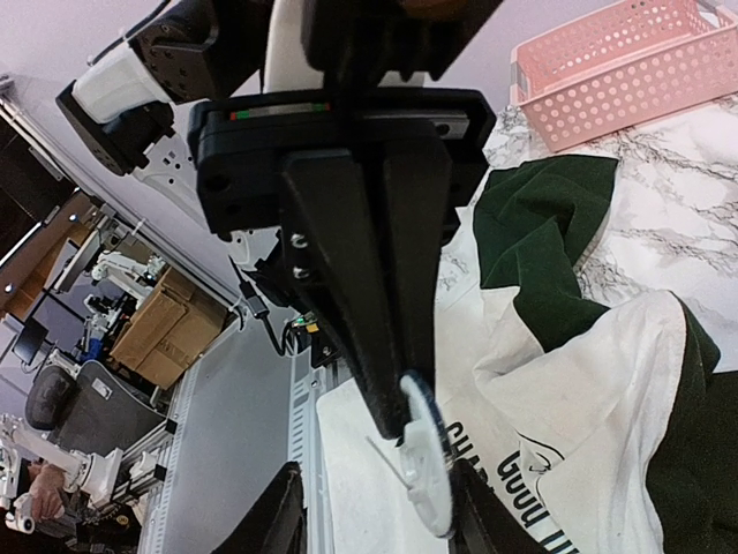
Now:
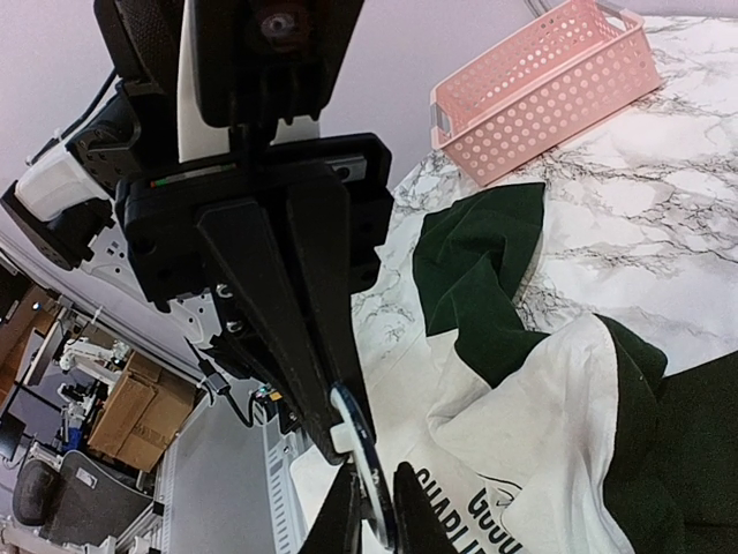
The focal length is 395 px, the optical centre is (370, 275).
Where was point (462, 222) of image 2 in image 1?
[530, 183]
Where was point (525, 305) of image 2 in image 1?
[584, 275]
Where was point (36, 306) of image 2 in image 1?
[73, 217]
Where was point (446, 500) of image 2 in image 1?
[476, 457]
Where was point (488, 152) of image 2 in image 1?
[565, 119]
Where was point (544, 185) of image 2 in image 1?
[617, 162]
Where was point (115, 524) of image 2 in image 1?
[124, 437]
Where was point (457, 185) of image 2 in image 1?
[526, 146]
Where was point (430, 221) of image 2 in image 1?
[496, 177]
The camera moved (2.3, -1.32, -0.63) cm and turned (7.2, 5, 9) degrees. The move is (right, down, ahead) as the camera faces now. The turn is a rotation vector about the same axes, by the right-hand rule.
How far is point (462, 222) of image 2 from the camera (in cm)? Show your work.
Match in image 1: (530, 183)
Lens distortion: too large to triangulate
Depth by eye: about 41.8 cm
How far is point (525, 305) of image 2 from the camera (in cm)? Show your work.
Match in image 1: (584, 275)
Lens distortion: too large to triangulate
Depth by eye: about 33.0 cm
